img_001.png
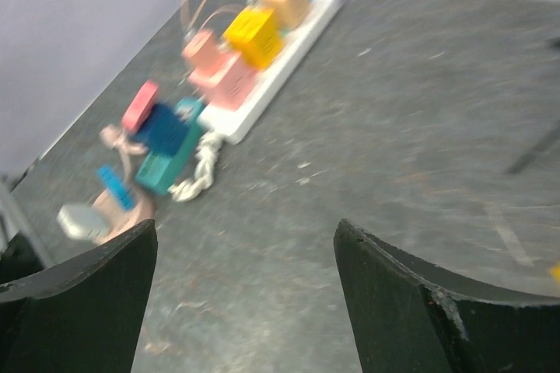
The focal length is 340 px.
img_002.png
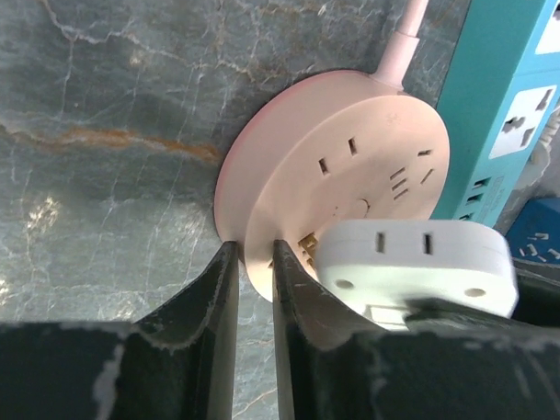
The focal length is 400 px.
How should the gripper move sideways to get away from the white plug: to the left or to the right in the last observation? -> left
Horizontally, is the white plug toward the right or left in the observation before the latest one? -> left
